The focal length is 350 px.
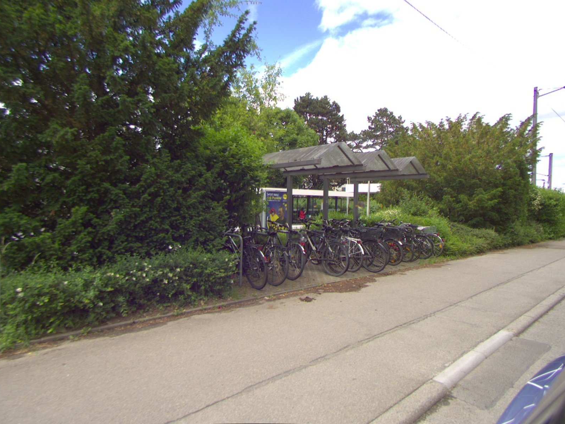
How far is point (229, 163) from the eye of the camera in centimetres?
694

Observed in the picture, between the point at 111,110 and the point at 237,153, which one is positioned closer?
the point at 111,110

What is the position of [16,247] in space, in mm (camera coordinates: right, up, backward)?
(-3148, -406, -3924)

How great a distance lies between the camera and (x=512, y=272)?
8.59 m

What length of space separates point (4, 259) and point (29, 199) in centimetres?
94

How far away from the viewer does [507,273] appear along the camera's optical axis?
27.6ft

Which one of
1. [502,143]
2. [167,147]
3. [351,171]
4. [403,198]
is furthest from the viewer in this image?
[502,143]

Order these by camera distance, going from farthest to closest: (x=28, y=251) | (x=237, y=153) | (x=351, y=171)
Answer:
(x=351, y=171), (x=237, y=153), (x=28, y=251)

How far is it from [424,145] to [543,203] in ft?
23.1

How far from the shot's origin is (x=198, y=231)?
6.11 metres

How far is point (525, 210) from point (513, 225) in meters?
1.50

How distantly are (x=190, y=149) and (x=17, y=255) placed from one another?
3.11m

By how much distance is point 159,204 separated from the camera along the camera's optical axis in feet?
16.1

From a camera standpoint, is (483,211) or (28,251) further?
(483,211)

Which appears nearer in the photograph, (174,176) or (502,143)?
(174,176)

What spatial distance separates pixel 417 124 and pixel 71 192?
15947 millimetres

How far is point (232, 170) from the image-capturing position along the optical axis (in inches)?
270

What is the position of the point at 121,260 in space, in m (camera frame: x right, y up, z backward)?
(-2.15, -0.63, -4.54)

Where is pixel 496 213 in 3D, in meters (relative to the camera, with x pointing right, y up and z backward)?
(8.25, -0.07, -14.28)

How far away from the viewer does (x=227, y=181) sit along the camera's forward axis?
6.91 metres

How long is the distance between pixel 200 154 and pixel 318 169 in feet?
11.7

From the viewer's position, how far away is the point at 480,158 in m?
14.4

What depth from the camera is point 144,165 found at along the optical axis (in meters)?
4.66
